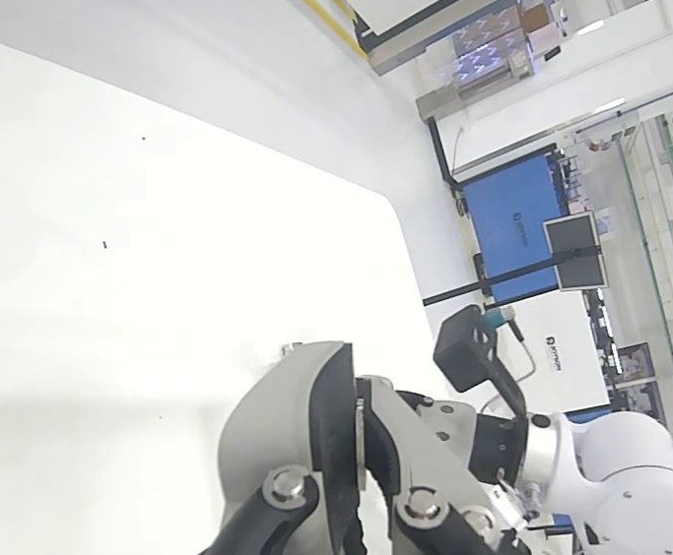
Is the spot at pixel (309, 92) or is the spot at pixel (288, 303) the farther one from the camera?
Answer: That's the spot at pixel (309, 92).
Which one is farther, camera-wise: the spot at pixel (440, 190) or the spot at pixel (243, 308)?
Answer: The spot at pixel (440, 190) lies farther out.
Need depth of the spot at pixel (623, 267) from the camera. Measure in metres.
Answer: 5.23 m.
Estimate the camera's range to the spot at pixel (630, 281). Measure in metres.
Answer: Its depth is about 5.19 m.
